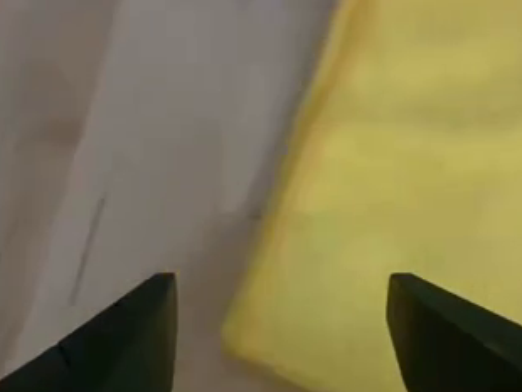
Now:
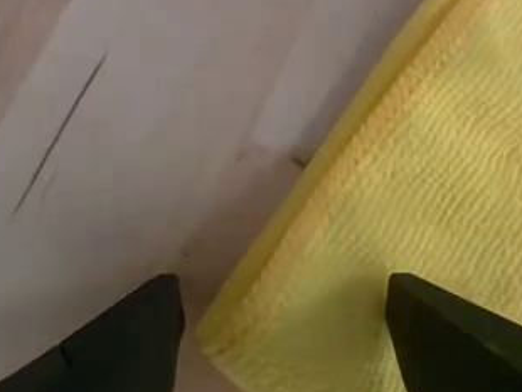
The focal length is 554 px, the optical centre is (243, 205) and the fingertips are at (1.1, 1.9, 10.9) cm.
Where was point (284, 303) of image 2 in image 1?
[277, 304]
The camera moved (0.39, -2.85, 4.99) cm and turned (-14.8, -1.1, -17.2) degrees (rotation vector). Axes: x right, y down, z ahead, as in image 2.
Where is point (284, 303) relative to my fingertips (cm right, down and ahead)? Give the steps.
Match in image 1: (277, 304)
Lens distortion: small
With the camera's turn undone = (277, 304) rotated by (14.8, 1.1, 17.2) degrees = (278, 169)
Shift in y = 169 - 303 = -134 px
Pixels from centre = 169 - 205 = -36 px
Depth = (focal length * move down - pixels from centre * move ahead) / shift = (554 * (-2.85) - (-36) * 4.99) / (-134) = (-1578.9 - (-179.64)) / (-134) = -1399.26 / (-134) = 10.4 cm
Right of the camera = (x - centre x) * depth / focal length = (284 - 243) * 10.4 / 554 = 0.8 cm
Down from the camera = (y - centre y) * depth / focal length = (303 - 205) * 10.4 / 554 = 1.8 cm
From the fingertips = (right, down, depth) - fingertips = (0.8, 1.8, 10.4) - (1.1, 1.9, 10.9) = (-0.3, -0.1, -0.5) cm
Between the fingers? yes
